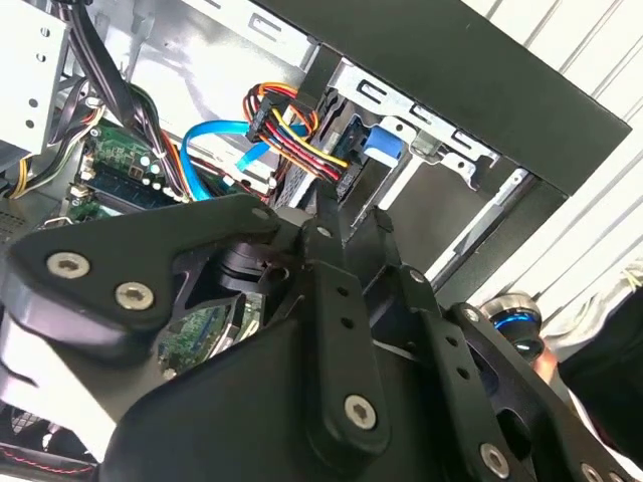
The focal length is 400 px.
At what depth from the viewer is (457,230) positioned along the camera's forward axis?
0.687 ft

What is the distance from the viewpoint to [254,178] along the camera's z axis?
1.173ft

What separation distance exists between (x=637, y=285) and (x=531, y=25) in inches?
24.47

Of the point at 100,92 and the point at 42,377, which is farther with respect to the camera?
the point at 100,92

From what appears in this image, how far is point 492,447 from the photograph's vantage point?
0.222 ft

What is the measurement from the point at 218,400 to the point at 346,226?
15.7 centimetres

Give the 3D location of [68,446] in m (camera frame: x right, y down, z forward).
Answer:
(-0.216, 0.179, 0.339)

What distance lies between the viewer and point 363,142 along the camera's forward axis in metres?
0.189

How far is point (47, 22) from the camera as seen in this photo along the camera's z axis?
15.1cm

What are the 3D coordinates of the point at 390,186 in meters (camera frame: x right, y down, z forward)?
(0.035, -0.026, 0.200)

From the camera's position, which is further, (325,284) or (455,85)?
(455,85)

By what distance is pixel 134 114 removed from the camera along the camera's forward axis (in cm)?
25.2

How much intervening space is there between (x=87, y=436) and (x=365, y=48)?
0.142 metres

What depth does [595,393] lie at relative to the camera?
0.762 meters

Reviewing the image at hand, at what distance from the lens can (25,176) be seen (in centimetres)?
31.8

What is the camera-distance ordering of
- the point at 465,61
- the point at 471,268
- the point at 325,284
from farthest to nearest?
the point at 471,268 → the point at 465,61 → the point at 325,284

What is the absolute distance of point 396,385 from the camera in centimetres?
8.1

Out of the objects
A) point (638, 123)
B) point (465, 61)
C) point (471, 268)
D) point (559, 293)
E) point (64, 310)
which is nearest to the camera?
point (64, 310)

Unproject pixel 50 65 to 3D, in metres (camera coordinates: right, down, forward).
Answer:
(-0.109, -0.070, 0.159)

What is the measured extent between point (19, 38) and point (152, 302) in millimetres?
152

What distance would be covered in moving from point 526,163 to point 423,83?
6.0 centimetres

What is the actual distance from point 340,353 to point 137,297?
36mm

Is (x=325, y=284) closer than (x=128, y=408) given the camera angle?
No
